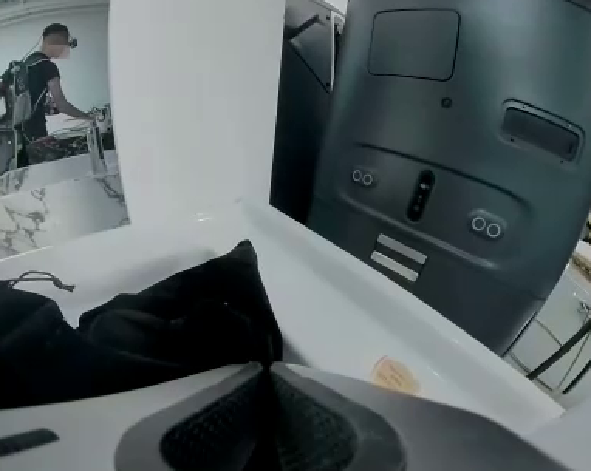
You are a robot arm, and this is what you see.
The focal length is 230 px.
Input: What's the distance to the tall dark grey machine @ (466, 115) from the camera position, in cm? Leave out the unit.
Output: 29.9
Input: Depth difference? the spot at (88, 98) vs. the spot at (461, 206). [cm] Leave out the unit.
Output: 148.6
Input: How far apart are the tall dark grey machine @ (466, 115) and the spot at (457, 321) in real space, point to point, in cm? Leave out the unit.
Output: 35.2
